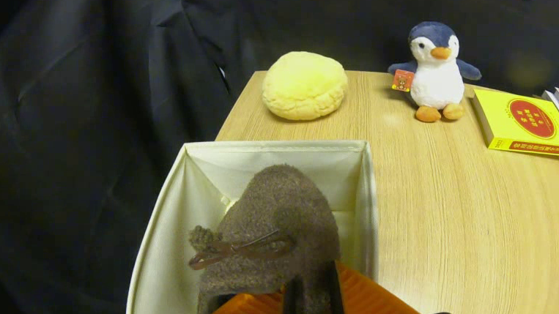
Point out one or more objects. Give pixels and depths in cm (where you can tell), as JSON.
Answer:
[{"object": "wooden bench", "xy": [477, 218], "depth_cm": 27.1}, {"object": "gray plush toy", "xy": [279, 225]}, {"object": "open storage box", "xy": [162, 239], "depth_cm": 20.7}]

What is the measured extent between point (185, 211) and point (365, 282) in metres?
0.21

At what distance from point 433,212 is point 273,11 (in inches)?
28.37

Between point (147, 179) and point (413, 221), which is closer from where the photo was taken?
point (413, 221)

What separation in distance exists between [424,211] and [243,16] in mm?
785

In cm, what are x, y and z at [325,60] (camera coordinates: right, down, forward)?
(8.5, -21.9, 43.1)

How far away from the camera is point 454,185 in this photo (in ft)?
1.05

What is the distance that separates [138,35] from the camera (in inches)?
21.92

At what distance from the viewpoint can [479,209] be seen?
0.28m

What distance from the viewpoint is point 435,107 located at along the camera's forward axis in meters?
0.40

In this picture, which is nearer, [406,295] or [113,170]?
[406,295]

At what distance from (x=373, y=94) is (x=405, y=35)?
249mm

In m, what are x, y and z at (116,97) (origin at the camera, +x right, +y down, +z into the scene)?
(-0.503, -0.210, 0.588)

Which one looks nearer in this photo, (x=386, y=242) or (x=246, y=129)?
(x=386, y=242)

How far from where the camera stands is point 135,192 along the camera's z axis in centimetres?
67.0

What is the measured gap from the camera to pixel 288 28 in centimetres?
64.0

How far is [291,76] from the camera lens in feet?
1.36

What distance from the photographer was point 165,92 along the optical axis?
2.429 ft
